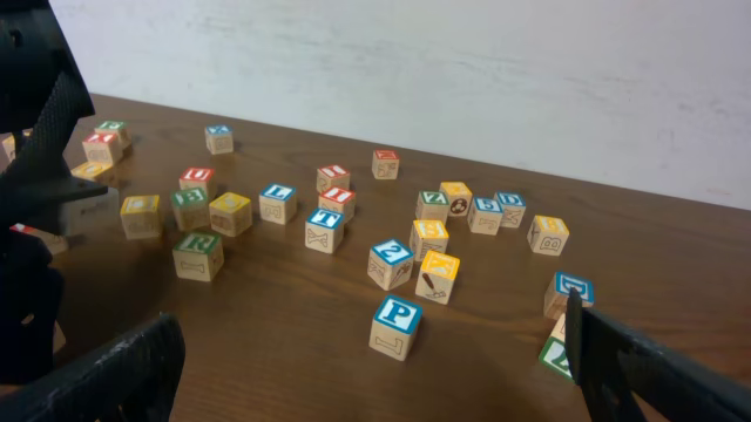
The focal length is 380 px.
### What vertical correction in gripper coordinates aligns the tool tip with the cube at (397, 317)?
11.4 cm down.

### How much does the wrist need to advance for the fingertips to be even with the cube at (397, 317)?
14.6 cm.

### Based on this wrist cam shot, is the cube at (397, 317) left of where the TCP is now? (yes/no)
No.

